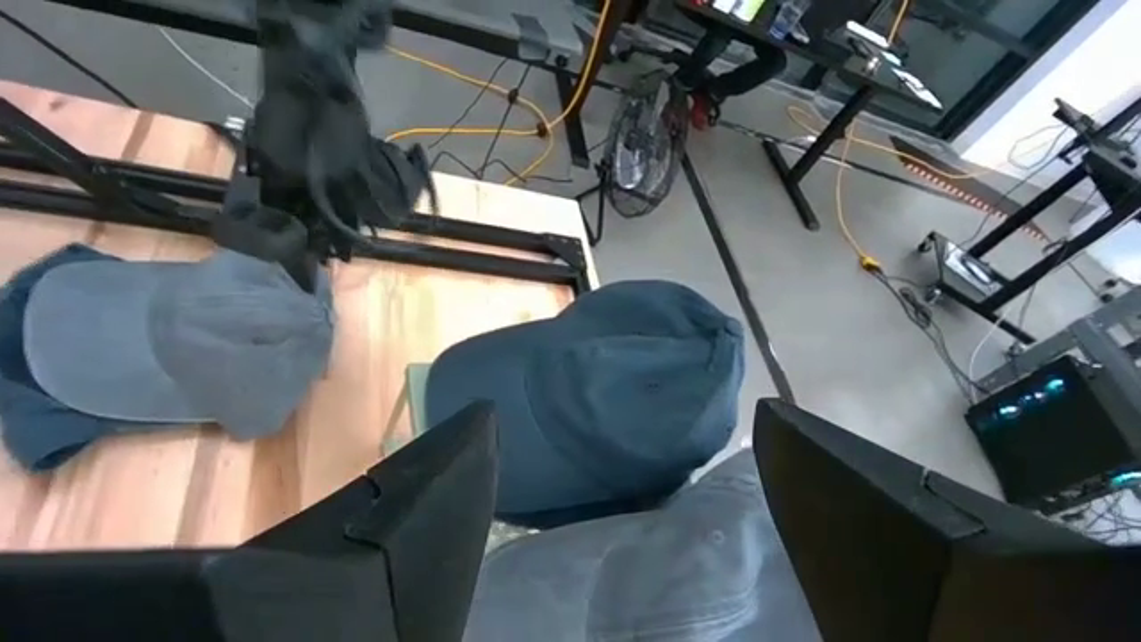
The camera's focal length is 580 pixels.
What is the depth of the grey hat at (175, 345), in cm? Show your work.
Actual size ≈ 14.2 cm
Edges: (164, 421), (188, 262)
Size in pixels = √((188 - 164)² + (421 - 262)²) = 161 px
Distance = focal length · actual size / size in pixels = 580 · 14.2 / 161 = 51.2 cm
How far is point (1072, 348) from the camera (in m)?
2.46
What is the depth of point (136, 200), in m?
0.58
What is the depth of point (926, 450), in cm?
237.7
